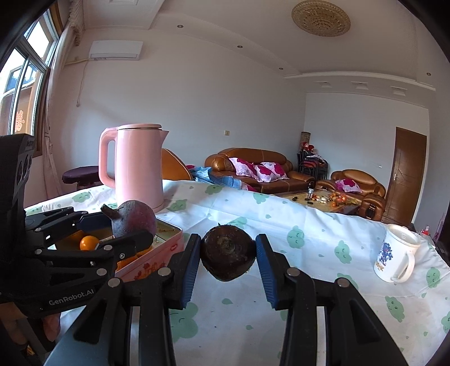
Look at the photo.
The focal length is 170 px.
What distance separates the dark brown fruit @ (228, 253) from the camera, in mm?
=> 110mm, roughly.
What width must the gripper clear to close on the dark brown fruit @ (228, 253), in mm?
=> It's about 39mm across.
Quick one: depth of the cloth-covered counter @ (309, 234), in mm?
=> 367mm.
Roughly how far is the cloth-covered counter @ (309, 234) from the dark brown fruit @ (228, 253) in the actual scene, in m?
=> I'd say 0.327m.
